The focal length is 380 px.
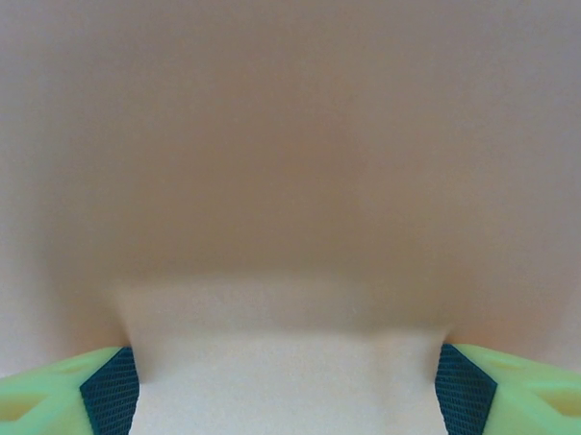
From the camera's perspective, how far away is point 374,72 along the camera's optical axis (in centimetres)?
6.4

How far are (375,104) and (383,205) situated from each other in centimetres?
1.9

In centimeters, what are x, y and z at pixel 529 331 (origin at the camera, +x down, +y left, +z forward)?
(2.6, -5.5, 8.7)

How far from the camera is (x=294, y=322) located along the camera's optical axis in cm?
8.5

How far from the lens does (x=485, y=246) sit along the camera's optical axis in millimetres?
78

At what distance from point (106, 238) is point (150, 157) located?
2.1 cm

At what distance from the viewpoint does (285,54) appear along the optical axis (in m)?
0.06

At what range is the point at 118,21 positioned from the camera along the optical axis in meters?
0.06

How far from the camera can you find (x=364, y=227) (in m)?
0.08

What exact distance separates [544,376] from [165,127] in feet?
0.28

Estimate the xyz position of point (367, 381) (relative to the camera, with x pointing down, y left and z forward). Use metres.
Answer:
(0.041, -0.019, 0.093)

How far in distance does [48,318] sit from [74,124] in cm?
4.7

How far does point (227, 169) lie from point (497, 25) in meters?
0.05

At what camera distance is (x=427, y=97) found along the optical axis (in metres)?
0.07

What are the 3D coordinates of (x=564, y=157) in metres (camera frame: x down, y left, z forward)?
(-0.011, -0.051, 0.071)

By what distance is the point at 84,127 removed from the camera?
0.220 feet

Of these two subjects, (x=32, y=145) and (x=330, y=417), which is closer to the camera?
(x=32, y=145)

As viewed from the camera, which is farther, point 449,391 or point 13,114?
point 449,391

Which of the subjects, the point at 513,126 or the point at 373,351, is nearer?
the point at 513,126

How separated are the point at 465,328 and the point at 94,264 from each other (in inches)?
3.28

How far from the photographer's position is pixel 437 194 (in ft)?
0.24
